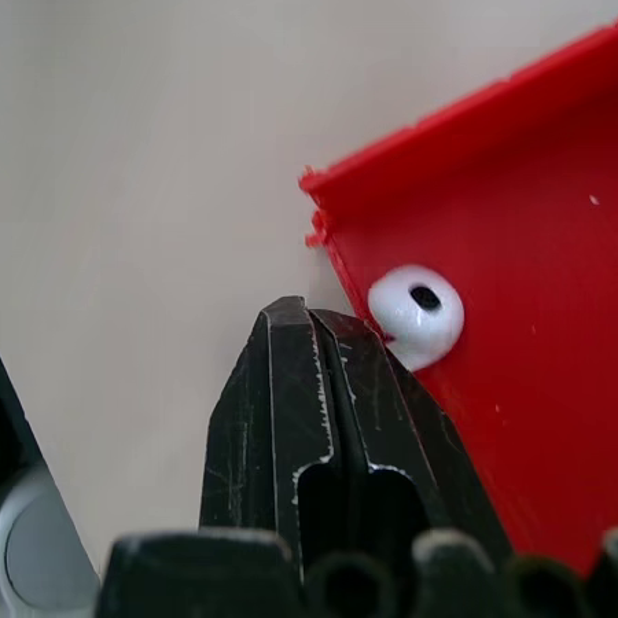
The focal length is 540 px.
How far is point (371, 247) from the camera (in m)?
0.10
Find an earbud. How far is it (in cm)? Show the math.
Location: (415, 312)
Endpoints: (397, 268), (442, 358)
Apparent size = √((442 − 397)² + (358 − 268)²) = 101 px
Physical size ≈ 1.8 cm
Distance from the camera = focal length × physical size / apparent size = 540 × 1.8 / 101 = 9.6 cm
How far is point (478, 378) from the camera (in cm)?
10.4
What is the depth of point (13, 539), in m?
0.25
